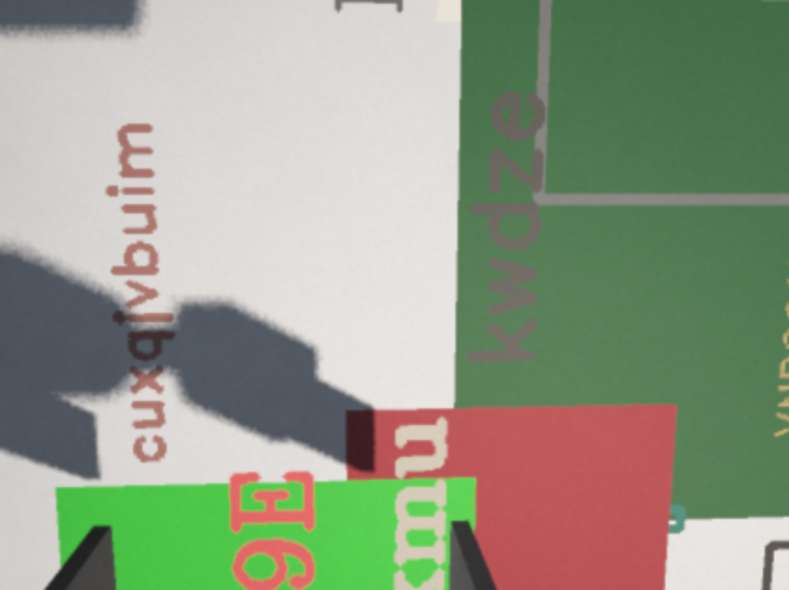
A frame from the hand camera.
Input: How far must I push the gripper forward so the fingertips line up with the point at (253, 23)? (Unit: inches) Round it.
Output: Estimated 2 in.
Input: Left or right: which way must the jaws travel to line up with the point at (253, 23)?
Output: Left.
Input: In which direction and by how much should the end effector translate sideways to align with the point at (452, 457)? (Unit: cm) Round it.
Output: Should be 5 cm right.
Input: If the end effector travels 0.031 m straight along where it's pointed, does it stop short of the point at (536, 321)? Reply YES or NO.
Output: YES
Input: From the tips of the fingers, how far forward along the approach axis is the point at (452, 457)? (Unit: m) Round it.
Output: 0.05 m ahead.
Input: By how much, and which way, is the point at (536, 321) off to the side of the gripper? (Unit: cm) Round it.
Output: 8 cm right, more or less.
